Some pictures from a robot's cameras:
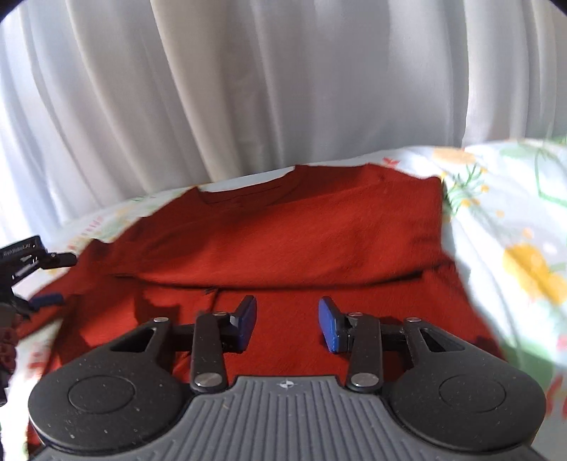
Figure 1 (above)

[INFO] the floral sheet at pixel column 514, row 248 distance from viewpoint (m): 0.179
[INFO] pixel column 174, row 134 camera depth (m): 0.443
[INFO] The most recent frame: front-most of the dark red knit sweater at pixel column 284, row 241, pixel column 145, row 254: dark red knit sweater at pixel column 284, row 241
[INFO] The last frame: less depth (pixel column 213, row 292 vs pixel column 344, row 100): pixel column 213, row 292
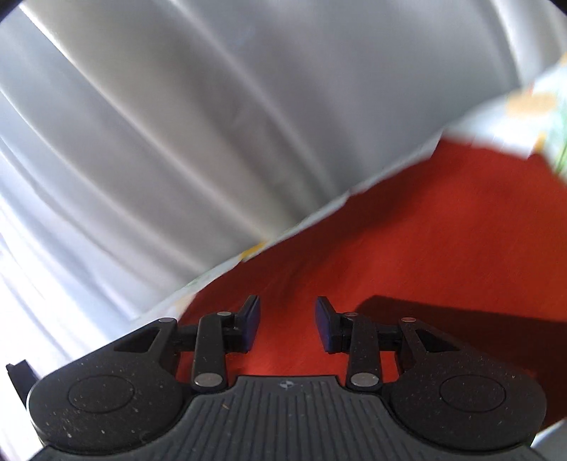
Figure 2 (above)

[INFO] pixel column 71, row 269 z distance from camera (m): 0.594
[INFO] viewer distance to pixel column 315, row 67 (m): 0.262
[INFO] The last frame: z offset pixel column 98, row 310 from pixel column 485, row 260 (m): 0.543
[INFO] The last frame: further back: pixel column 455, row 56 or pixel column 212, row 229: pixel column 212, row 229
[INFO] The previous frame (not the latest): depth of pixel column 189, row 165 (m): 0.490
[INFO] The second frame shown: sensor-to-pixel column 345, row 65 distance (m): 0.257
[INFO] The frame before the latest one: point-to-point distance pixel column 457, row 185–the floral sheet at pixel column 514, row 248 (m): 0.108
